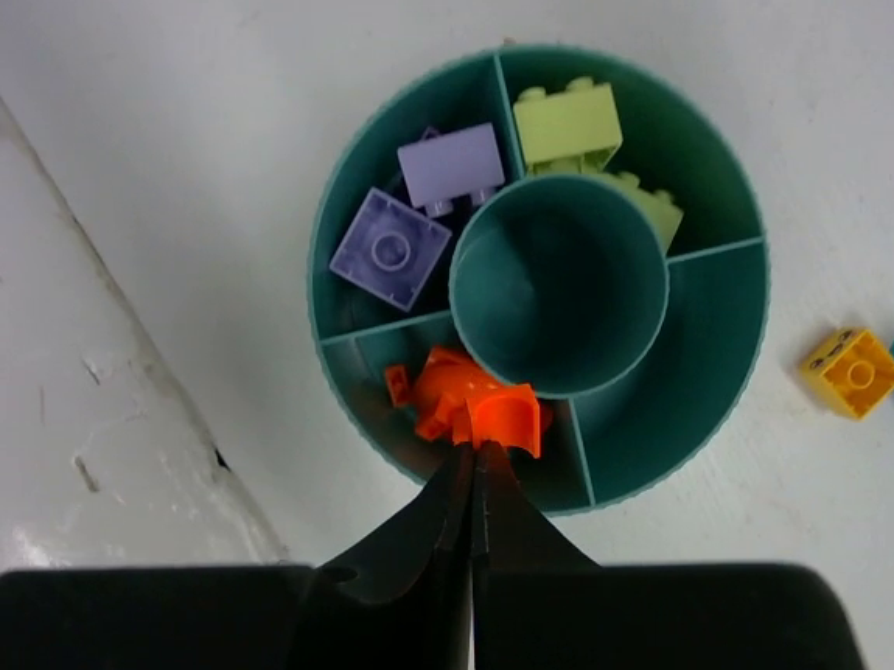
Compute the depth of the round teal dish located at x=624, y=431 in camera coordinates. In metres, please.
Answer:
0.246 m.
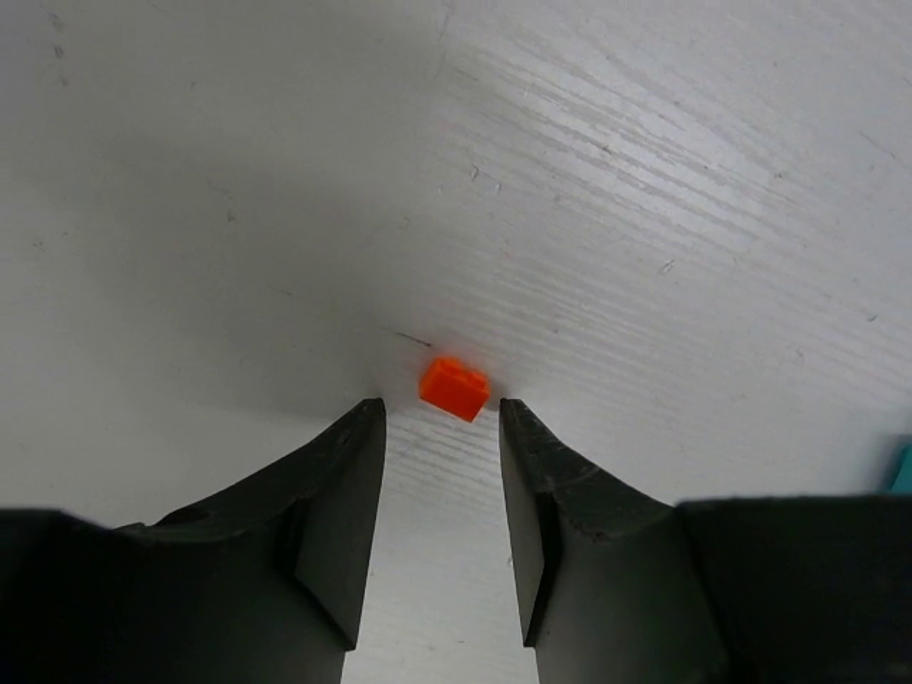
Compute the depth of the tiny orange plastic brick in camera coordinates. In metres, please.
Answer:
0.144 m.
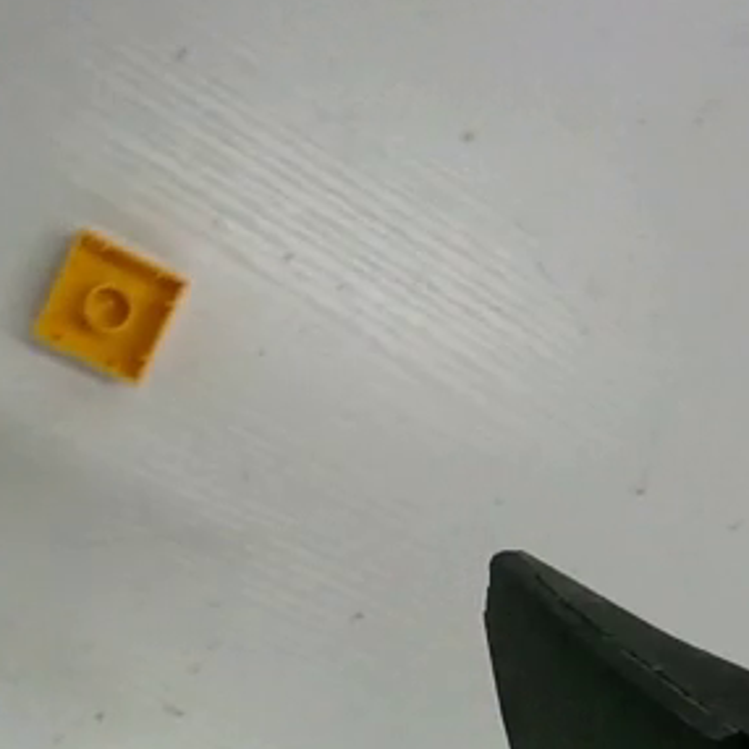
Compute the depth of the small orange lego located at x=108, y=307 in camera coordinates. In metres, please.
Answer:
0.276 m.
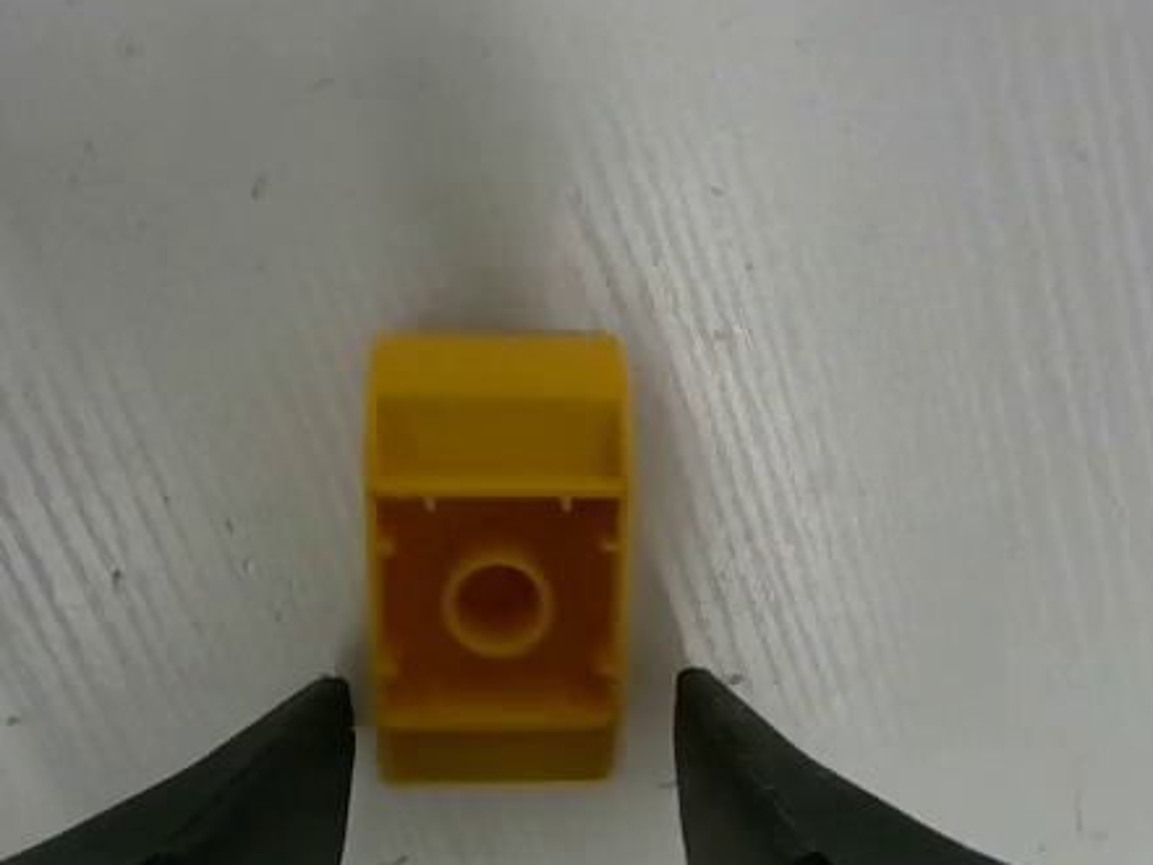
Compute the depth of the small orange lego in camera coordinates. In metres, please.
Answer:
0.123 m.
